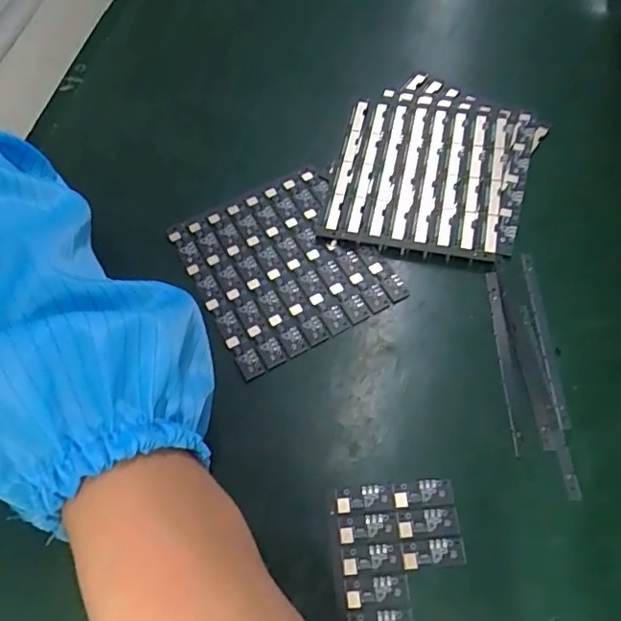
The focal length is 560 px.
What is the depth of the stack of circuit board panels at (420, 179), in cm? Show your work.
Endpoints: (333, 166), (519, 222)
Actual size ≈ 11.3 cm
Size in the image = sqrt((519 - 333)^2 + (222 - 166)^2) = 194 px
Depth = focal length * actual size / size in the image = 560 * 11.3 / 194 = 32.6 cm
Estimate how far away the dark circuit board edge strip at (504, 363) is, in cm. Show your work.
Endpoints: (489, 271), (519, 455)
Actual size ≈ 9.1 cm
Size in the image = sqrt((519 - 489)^2 + (455 - 271)^2) = 186 px
Depth = focal length * actual size / size in the image = 560 * 9.1 / 186 = 27.4 cm
